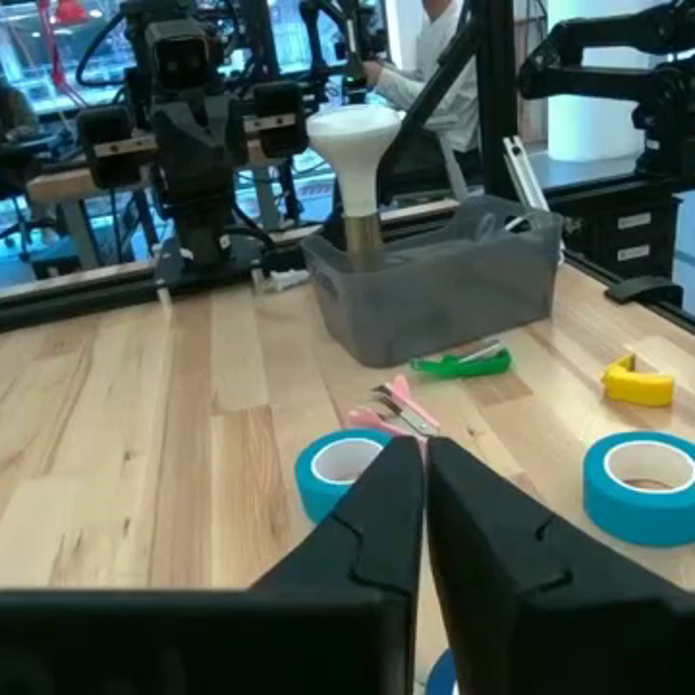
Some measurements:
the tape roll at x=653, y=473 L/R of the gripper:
right
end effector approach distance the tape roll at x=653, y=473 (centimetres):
17.9
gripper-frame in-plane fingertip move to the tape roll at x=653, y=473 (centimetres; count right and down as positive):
13.4, 10.9
